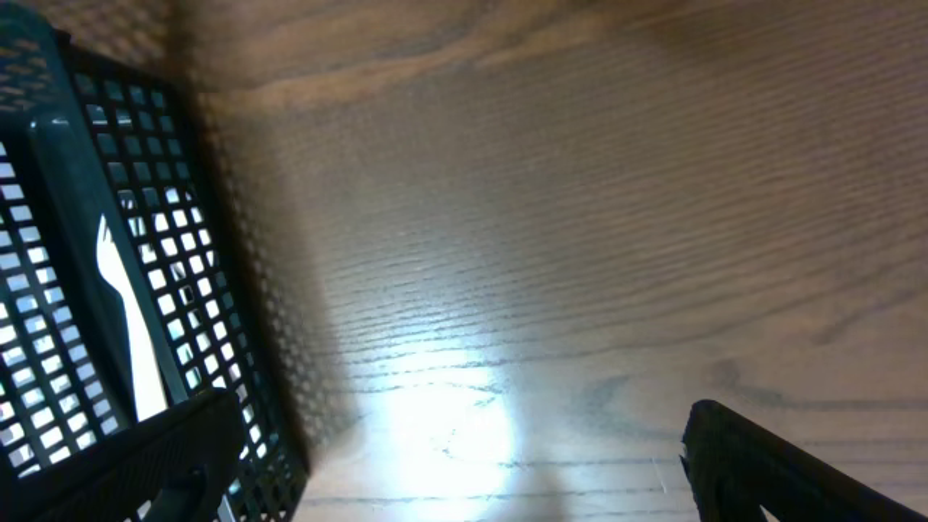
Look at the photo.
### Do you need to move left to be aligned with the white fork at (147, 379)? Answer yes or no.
yes

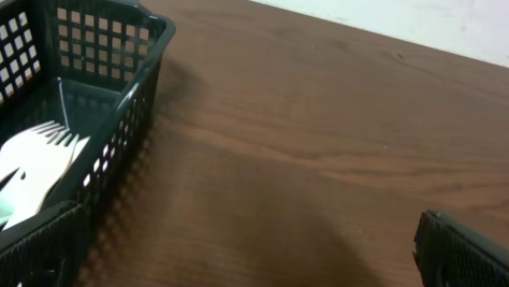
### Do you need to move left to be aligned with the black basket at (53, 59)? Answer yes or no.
yes

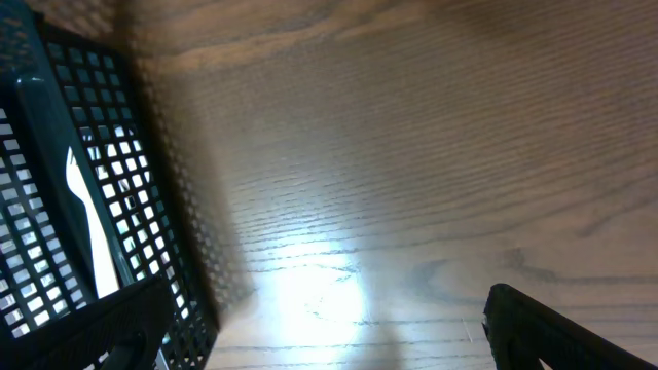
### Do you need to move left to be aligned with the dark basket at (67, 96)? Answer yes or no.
yes

